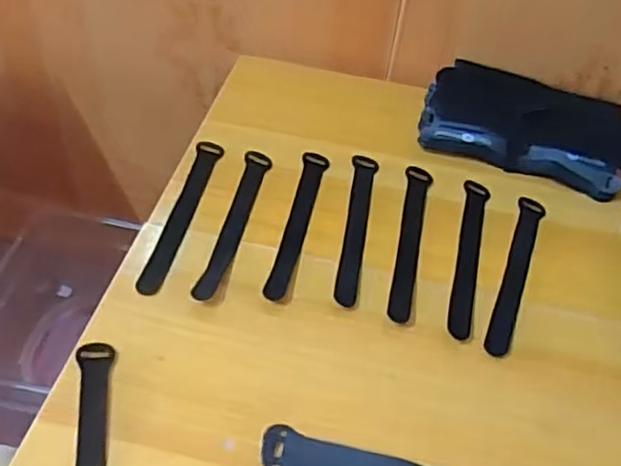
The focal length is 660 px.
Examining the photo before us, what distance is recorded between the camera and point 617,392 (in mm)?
507

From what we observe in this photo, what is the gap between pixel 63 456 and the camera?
0.43 meters

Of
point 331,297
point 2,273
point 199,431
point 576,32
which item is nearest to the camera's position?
point 199,431

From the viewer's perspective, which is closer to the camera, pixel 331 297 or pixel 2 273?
pixel 331 297

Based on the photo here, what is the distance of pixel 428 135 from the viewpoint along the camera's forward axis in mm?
686

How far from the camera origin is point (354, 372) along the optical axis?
1.635 ft

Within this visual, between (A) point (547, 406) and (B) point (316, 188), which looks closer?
(A) point (547, 406)

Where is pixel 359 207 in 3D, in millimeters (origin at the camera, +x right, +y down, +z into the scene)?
(45, -24, 623)

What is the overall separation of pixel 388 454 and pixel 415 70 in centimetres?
46.7

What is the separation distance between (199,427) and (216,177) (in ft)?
0.85

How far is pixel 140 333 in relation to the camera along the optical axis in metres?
0.50

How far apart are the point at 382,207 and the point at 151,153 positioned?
0.46 m

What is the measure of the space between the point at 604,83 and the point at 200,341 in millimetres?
521

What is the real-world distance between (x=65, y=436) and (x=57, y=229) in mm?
664

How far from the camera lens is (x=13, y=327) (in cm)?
98.1

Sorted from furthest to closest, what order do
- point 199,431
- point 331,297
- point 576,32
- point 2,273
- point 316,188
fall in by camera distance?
point 2,273, point 576,32, point 316,188, point 331,297, point 199,431

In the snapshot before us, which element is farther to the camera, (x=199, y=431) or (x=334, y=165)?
(x=334, y=165)

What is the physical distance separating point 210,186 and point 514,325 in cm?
29.7

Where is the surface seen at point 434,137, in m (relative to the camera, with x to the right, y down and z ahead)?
(0.126, -0.098, 0.683)

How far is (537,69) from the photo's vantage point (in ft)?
2.41

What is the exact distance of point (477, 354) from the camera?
519 mm

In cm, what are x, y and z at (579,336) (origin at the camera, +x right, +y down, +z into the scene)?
(21.9, 8.4, 54.2)

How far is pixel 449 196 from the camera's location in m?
0.64
